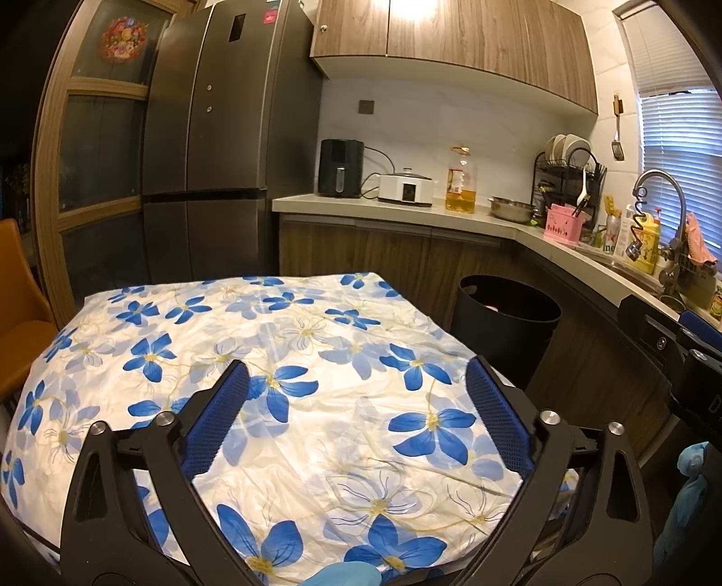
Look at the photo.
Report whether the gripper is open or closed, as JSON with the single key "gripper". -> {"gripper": "open"}
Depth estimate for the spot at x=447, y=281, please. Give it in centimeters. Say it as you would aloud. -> one hundred six centimetres
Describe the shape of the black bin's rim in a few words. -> Round, like a circle
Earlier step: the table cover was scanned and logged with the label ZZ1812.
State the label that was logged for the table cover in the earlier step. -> The table cover was logged with the label ZZ1812.
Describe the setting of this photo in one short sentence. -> It is a kitchen with wood-look cabinets and a table under a floral cover.
